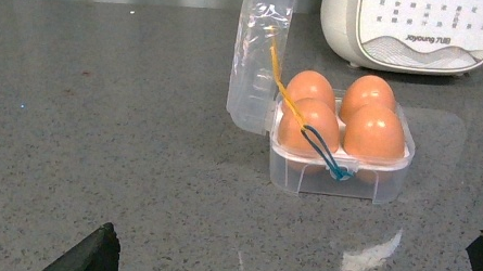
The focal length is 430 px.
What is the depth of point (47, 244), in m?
0.26
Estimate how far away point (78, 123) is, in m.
0.39
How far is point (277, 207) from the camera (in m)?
0.30
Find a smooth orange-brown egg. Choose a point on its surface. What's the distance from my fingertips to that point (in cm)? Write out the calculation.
Where the fingertips would meet: at (294, 240), depth ≈ 10.2 cm
Smooth orange-brown egg: at (368, 89), depth ≈ 32.8 cm
Ahead = object depth − fingertip depth = 32.8 − 10.2 = 22.6 cm
Right of the fingertips ≈ 7.6 cm
Down from the fingertips ≈ -6.7 cm
Straight-line distance = √(ahead² + right² + down²) = √(22.6² + 7.6² + (-6.7)²) = 24.8 cm
